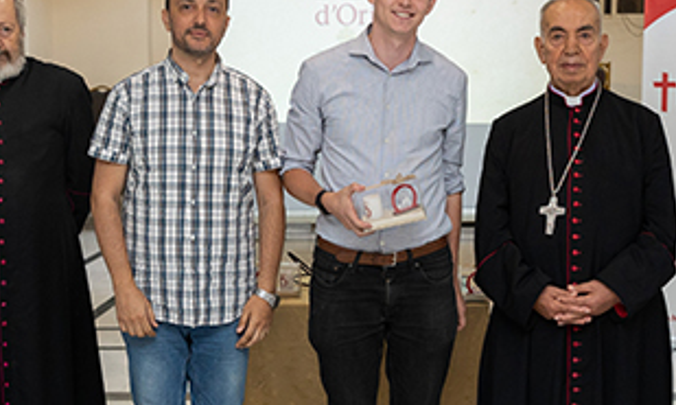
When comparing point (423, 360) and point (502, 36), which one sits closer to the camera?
point (423, 360)

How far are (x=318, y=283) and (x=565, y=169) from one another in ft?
2.46

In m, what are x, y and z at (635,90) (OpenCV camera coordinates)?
(4.74, -1.77, 18.87)

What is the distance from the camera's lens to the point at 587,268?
3184 millimetres

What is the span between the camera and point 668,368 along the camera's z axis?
322cm

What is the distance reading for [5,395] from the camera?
349 cm

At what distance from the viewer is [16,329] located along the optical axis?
3459 millimetres

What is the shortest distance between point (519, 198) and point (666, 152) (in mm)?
424

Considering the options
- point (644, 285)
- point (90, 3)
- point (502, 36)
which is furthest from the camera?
point (90, 3)

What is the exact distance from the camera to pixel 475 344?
3.84 metres

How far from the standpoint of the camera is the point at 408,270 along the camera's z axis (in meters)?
3.22

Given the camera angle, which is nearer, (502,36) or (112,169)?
(112,169)

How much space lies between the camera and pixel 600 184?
3.19 meters

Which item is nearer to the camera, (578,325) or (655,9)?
(578,325)

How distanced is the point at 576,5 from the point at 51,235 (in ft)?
5.32

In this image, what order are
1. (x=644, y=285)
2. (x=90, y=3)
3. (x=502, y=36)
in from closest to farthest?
(x=644, y=285) < (x=502, y=36) < (x=90, y=3)

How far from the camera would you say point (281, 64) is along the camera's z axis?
23.6 feet

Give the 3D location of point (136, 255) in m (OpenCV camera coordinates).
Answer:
(-0.55, 0.15, 3.27)

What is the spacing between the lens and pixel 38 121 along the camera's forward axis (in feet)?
11.3

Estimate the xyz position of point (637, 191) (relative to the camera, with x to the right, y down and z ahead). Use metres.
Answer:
(0.81, -0.03, 3.20)

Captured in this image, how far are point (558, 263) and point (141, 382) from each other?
3.95 feet

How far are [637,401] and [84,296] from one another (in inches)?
65.2

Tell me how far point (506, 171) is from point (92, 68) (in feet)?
47.6
